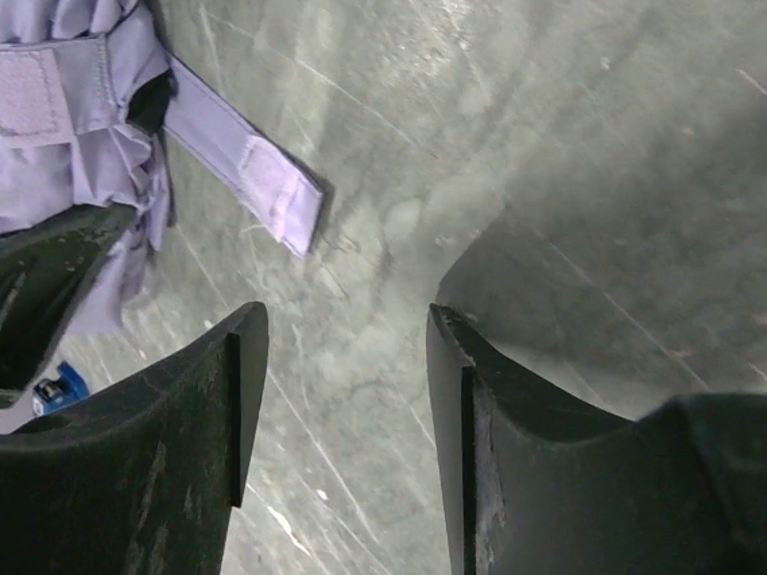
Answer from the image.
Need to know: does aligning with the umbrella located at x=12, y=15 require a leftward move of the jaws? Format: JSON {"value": true}
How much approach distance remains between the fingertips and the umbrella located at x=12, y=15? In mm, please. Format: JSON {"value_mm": 53}
